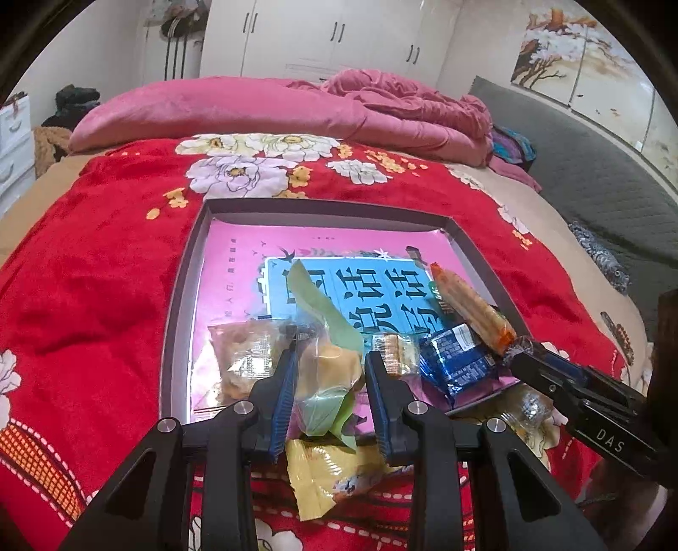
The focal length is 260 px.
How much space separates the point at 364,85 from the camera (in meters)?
0.732

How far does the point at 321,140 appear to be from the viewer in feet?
1.494

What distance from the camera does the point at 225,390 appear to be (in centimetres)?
13.2

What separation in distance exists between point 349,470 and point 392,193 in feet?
1.152

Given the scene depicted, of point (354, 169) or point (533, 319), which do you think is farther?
point (354, 169)

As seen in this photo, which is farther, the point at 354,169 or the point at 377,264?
the point at 354,169

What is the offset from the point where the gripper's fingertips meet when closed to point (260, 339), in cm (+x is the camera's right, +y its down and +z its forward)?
(-4.3, -0.6, 1.7)

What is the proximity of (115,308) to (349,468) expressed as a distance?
206mm

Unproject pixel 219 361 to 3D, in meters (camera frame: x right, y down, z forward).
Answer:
(-0.066, 0.041, 0.137)

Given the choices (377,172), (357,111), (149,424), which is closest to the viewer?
(149,424)

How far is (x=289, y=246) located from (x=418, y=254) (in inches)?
5.73

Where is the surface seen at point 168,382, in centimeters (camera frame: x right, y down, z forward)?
(-9.6, 5.3, 12.3)

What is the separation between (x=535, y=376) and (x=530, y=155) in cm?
165.4

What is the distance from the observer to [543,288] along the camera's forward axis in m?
0.304

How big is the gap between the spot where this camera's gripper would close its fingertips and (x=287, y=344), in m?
0.034

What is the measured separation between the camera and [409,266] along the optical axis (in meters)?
0.273

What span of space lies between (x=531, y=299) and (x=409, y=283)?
21.1 centimetres

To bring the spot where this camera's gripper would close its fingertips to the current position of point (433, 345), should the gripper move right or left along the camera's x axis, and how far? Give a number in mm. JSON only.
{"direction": "right", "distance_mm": 74}

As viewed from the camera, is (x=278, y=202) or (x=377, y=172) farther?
(x=377, y=172)

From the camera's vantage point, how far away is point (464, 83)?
168.3cm

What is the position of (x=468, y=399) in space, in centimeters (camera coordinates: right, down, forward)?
(9.8, 7.9, 16.1)

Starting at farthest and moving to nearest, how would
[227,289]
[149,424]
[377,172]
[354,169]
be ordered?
[377,172]
[354,169]
[227,289]
[149,424]

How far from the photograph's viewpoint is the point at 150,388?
0.438 ft

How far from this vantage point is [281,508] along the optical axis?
108 millimetres

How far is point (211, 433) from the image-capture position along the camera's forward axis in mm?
63

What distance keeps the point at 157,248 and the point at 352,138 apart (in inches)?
20.97

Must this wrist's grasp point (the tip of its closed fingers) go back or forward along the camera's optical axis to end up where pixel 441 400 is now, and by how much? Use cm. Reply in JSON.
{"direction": "forward", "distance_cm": 3.8}
